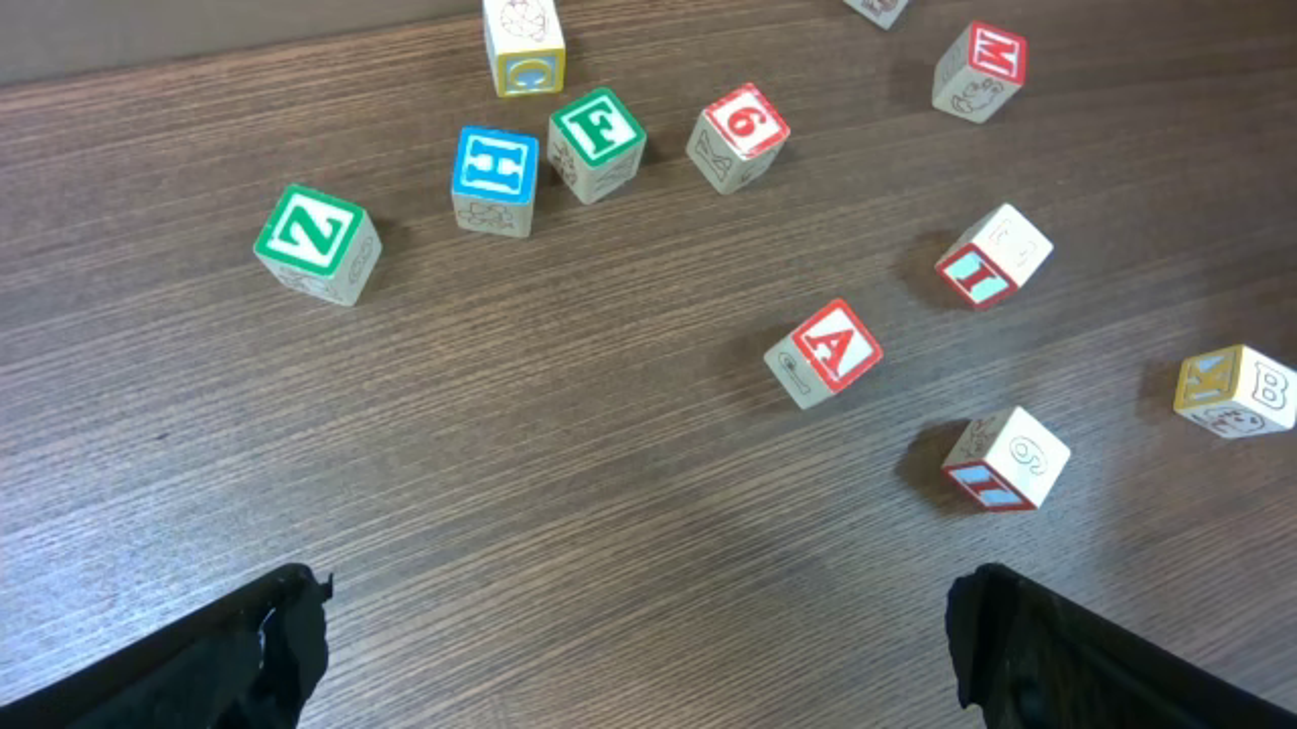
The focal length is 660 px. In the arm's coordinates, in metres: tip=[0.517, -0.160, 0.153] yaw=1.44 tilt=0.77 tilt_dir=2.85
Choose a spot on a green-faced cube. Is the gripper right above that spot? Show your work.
Green-faced cube: pixel (596, 134)
Going straight down, the gripper lands at: (578, 578)
Offset right in the picture ≈ -0.002 m
Offset up in the picture ≈ 0.172 m
Picture right, in the arm's axes = (cos(yaw), sin(yaw)) = (cos(1.44), sin(1.44)) = (0.130, 0.991)
Picture up, in the arm's axes = (-sin(yaw), cos(yaw)) = (-0.991, 0.130)
Move = offset right × picture right + offset up × picture up = -0.002 × (0.130, 0.991) + 0.172 × (-0.991, 0.130) = (-0.171, 0.020) m
Target = tip + move = (0.517, -0.160) + (-0.171, 0.020) = (0.346, -0.140) m
Distance to move = √((-0.171)² + 0.020²) = 0.172 m
Lined up (within 0.02 m)? 0.172 ≥ 0.02, so no
